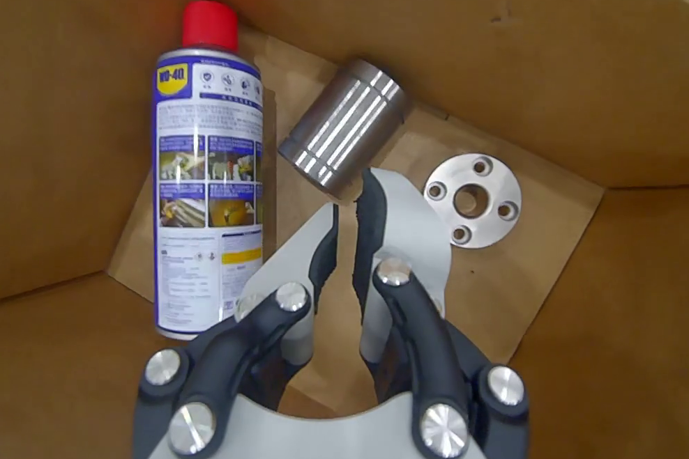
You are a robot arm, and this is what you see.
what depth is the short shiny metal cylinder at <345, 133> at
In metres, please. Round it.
0.18 metres

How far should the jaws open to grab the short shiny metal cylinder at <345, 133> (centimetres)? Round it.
5 centimetres

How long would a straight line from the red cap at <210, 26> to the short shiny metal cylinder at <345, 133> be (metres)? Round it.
0.10 metres

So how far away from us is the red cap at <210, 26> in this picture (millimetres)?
194 millimetres

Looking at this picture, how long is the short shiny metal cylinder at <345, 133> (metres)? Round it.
0.07 metres

